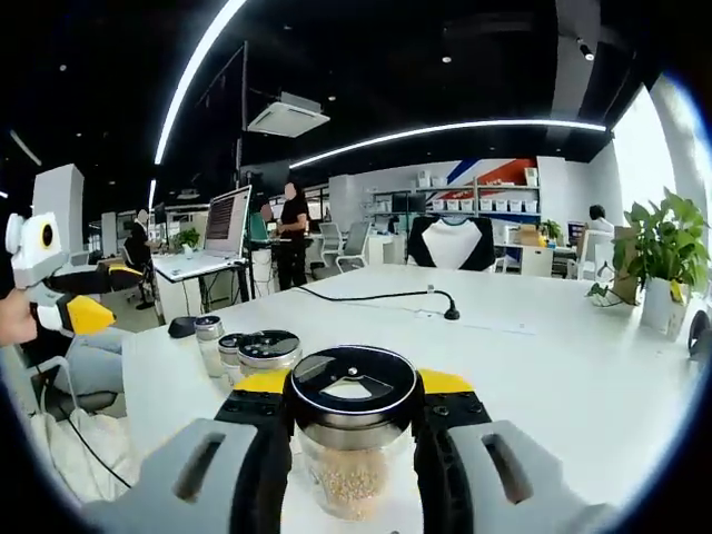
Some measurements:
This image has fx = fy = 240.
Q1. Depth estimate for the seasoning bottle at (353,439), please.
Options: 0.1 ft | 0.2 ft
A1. 0.2 ft

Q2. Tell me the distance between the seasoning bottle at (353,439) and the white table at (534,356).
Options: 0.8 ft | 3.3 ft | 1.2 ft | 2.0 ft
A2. 1.2 ft

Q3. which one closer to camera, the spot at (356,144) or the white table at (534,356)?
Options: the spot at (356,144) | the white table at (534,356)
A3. the white table at (534,356)

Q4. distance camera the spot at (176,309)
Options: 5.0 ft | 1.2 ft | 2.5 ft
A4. 5.0 ft

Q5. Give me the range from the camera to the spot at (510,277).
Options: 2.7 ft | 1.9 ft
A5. 2.7 ft

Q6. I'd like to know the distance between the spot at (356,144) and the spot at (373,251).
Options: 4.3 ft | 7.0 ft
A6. 7.0 ft

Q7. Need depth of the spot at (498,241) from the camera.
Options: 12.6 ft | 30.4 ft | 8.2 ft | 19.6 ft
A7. 8.2 ft

